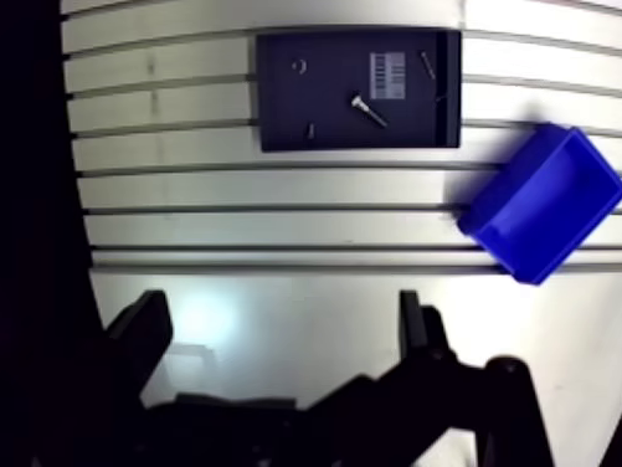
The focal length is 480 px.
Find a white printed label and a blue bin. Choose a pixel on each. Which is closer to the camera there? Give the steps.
White printed label: at (386, 62), depth ≈ 47.3 cm
Blue bin: at (555, 190), depth ≈ 53.6 cm
Depths: 47.3 < 53.6
Answer: white printed label
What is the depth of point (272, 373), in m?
0.62
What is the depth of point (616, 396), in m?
0.66
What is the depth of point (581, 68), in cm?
48.1
